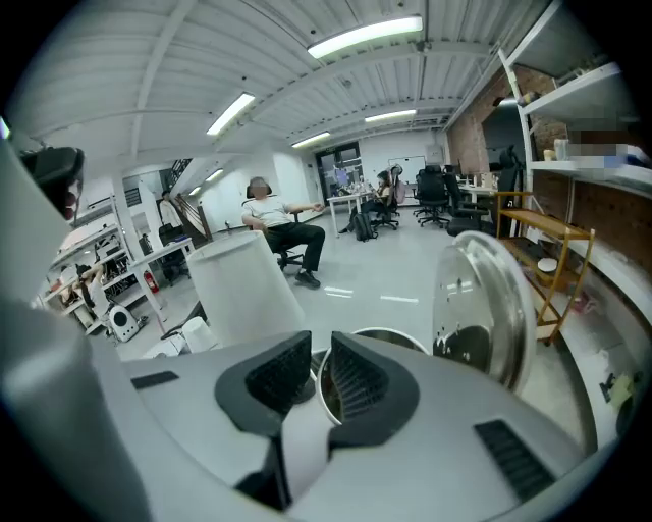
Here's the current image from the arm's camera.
Operator: Estimate the distance that separates the surface at (x=327, y=127) and the surface at (x=390, y=254). Use meters. Format: JSON
Robot: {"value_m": 4.06}
Operator: Estimate the distance that separates the surface at (x=437, y=206) and the surface at (x=387, y=317). Use meters. Format: JSON
Robot: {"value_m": 2.66}
Operator: Estimate the distance that separates the surface at (x=205, y=330) and the surface at (x=295, y=150). Use meters. Format: JSON
Robot: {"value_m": 5.68}
Operator: Which sits in front relative to the camera, the surface at (x=205, y=330) or the surface at (x=390, y=254)? Format: JSON
Robot: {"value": "surface at (x=205, y=330)"}
Operator: The surface at (x=437, y=206) and the surface at (x=327, y=127): which one is nearer to the camera? Format: JSON
Robot: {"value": "surface at (x=437, y=206)"}
Operator: By what amount is the surface at (x=248, y=219) deeper than the surface at (x=387, y=317), in meters? Format: JSON
Robot: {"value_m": 0.57}
Operator: Could you estimate how far the surface at (x=295, y=150) is from the camera, in meters? Format: JSON
Robot: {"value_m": 4.54}
